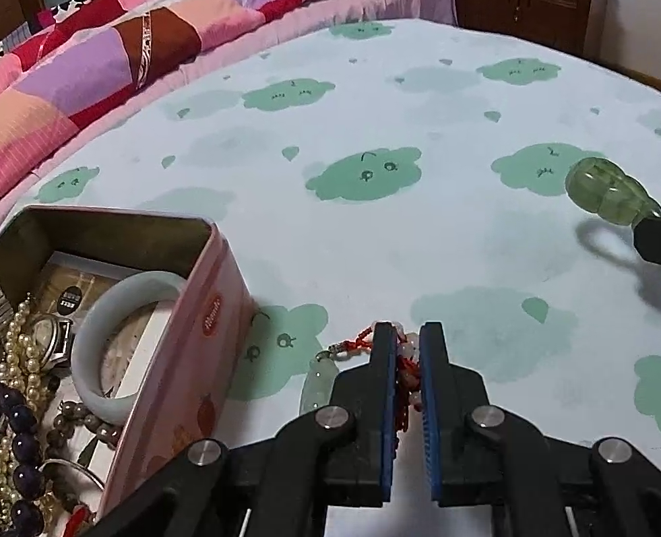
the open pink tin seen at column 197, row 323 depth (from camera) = 14 cm
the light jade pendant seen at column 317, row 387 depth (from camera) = 15 cm
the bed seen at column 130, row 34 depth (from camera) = 74 cm
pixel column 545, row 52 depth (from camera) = 29 cm
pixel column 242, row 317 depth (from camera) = 17 cm
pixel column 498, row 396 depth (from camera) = 14 cm
